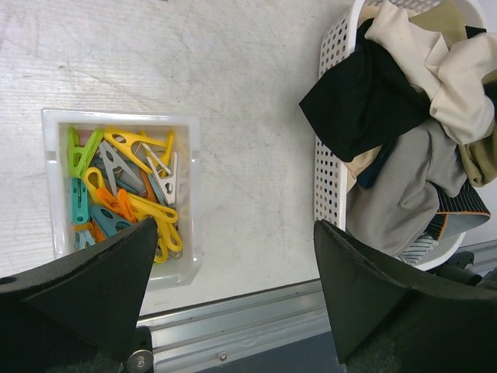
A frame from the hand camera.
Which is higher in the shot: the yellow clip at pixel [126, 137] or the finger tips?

The yellow clip at pixel [126, 137] is higher in the shot.

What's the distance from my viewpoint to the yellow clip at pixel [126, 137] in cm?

Its depth is about 28.7 cm.

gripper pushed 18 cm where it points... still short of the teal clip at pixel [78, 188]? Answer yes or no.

no

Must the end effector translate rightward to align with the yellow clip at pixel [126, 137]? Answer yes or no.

no

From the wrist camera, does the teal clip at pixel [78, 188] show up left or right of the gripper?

Looks like left.

